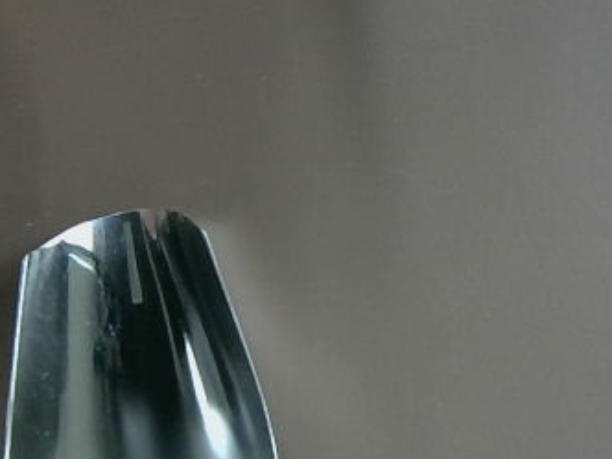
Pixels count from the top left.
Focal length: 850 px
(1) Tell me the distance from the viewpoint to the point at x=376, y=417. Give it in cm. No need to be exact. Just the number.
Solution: 34
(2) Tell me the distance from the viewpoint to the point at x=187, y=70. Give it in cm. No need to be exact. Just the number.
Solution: 34
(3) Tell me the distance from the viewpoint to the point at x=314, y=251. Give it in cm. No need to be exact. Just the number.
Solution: 34
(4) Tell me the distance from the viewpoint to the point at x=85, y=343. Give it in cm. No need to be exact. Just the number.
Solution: 32
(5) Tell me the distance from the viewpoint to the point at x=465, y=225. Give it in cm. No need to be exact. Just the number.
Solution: 33
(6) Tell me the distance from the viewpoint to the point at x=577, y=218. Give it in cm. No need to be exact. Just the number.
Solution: 33
